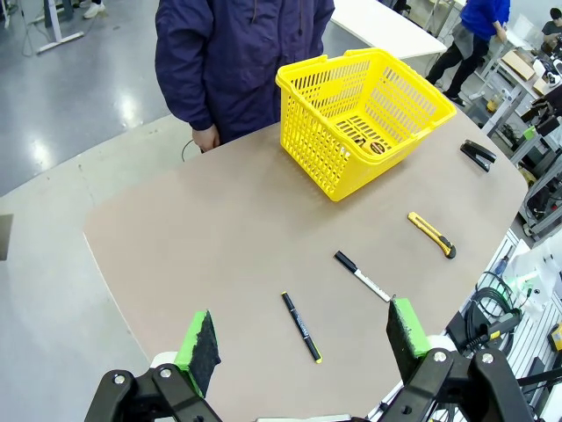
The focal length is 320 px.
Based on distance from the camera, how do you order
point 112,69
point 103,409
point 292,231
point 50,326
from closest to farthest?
point 103,409
point 292,231
point 50,326
point 112,69

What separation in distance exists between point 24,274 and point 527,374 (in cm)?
216.9

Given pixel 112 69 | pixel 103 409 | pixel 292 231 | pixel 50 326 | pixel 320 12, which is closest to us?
pixel 103 409

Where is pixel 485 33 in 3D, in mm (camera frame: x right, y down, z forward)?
(1520, -1475, 1763)

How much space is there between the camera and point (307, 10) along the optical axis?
653 mm

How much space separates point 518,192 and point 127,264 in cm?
111.3

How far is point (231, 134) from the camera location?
83.9cm

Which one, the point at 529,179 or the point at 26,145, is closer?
the point at 26,145

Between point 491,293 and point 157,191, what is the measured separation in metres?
0.936

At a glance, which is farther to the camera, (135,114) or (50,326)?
(135,114)

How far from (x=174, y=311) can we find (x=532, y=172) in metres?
2.848

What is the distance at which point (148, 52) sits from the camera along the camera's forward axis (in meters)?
2.150

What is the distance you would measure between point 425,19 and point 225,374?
3.672 metres

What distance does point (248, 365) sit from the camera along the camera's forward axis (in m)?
0.474

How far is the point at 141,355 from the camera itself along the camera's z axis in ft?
3.997

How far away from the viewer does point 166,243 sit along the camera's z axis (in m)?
0.540

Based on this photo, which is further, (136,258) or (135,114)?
(135,114)

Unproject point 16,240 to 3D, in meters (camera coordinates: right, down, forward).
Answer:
(-1.476, 0.074, 1.283)

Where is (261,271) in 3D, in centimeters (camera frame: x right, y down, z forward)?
(-4.5, 7.8, 55.5)

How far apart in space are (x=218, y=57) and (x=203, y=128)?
0.216 m

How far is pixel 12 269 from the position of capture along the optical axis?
1.212 meters

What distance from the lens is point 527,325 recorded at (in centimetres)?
78.1

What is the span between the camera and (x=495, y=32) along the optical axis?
172.3 centimetres
